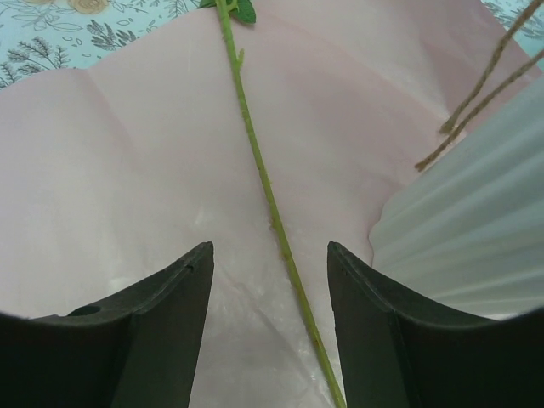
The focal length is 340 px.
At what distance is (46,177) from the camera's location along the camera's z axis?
0.664 feet

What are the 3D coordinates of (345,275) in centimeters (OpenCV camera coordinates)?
(2.5, 2.3, 11.2)

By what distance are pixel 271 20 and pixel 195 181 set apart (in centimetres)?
15.5

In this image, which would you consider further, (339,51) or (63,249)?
(339,51)

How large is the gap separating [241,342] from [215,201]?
0.280 feet

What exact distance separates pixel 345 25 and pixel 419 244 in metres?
0.209

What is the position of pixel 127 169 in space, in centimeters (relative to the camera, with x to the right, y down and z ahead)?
(-9.2, -2.4, 21.1)

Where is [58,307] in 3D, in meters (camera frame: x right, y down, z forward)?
(-0.117, 0.054, 0.180)

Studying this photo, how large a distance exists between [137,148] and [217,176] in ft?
0.182

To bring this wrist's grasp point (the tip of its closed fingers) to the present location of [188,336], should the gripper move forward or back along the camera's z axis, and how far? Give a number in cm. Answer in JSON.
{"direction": "back", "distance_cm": 4.2}

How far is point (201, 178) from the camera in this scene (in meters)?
0.215

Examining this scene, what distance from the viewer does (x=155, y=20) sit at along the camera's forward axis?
26.0cm

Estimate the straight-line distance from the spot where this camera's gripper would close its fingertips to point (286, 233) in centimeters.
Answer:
6.0

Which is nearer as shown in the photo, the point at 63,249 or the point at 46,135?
the point at 63,249

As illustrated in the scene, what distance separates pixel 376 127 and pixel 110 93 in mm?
189

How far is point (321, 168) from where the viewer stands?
22.7 centimetres

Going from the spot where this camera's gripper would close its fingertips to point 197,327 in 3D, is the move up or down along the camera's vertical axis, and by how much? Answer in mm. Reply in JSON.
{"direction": "down", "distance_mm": 24}

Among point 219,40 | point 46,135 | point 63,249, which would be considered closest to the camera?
point 63,249

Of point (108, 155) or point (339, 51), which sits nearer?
point (108, 155)

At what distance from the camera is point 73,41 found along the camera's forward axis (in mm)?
245

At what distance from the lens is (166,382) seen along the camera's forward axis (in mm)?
86

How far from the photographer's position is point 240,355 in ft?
0.595

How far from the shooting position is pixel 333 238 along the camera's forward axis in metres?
0.211

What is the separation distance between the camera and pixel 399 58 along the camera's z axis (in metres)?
0.273

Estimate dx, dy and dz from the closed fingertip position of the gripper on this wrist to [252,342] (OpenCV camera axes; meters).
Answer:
(-0.009, 0.056, 0.035)

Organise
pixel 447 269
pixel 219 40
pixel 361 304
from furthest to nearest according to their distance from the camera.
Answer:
pixel 219 40
pixel 447 269
pixel 361 304

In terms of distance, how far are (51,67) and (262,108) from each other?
15.3 centimetres
